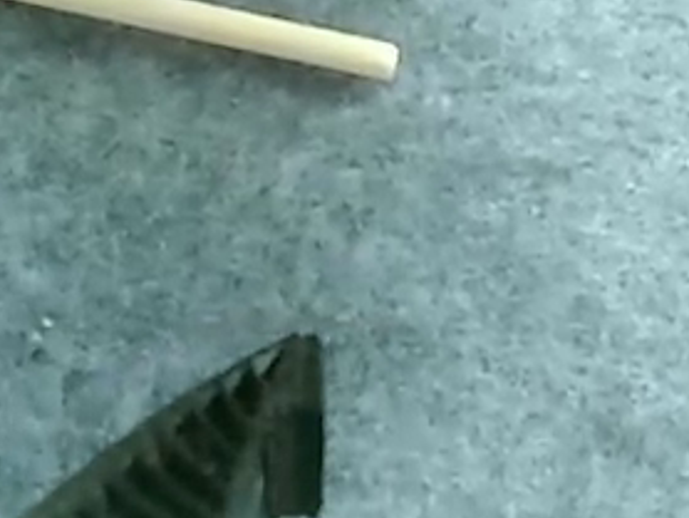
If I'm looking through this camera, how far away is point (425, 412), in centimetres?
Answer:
Roughly 16.4 centimetres.
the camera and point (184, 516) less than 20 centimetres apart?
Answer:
Yes.
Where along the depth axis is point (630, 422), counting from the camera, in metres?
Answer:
Roughly 0.167 metres.
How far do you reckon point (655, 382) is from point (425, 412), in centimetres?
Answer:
Roughly 3.5 centimetres.
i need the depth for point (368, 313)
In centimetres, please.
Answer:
Roughly 16.6 centimetres.
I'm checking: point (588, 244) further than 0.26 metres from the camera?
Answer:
No.
